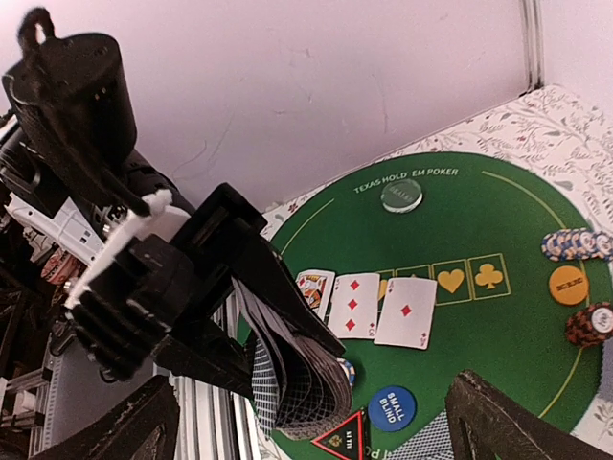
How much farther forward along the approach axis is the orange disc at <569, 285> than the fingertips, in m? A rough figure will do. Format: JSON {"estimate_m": 0.16}
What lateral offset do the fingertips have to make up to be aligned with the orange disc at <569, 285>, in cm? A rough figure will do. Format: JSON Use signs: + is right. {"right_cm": 29}
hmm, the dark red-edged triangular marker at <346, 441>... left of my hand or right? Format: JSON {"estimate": "right"}
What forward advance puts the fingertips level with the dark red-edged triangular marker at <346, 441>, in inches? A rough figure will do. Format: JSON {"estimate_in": 4}
